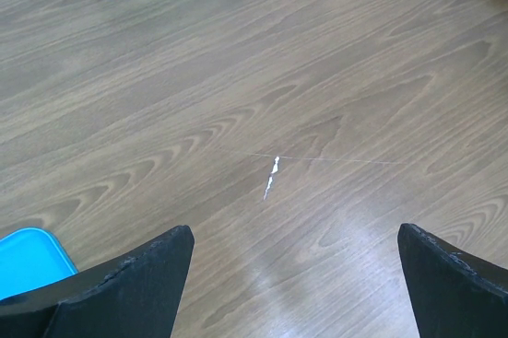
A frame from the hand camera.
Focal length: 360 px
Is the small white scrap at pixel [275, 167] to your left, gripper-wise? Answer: Yes.
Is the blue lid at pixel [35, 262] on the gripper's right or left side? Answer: Looks like left.
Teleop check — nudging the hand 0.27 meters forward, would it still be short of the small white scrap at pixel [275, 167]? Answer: No.
